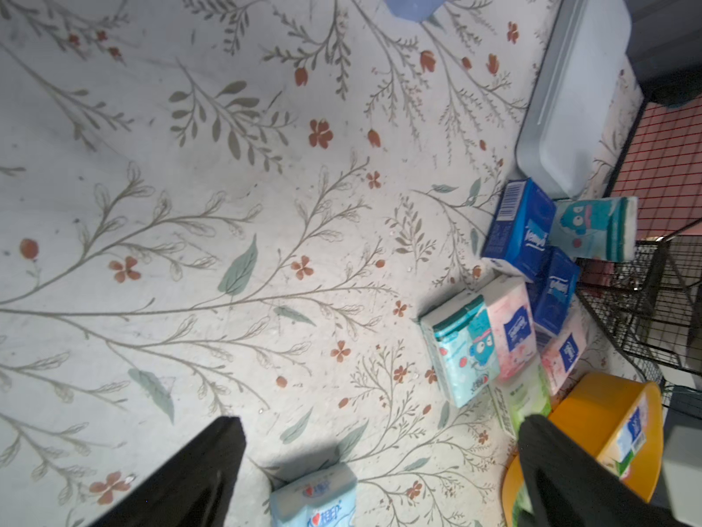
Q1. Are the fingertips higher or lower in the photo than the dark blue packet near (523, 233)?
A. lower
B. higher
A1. A. lower

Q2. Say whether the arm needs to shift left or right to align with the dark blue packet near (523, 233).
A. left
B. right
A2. B. right

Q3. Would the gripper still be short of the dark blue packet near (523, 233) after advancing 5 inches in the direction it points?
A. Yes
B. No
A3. A. Yes

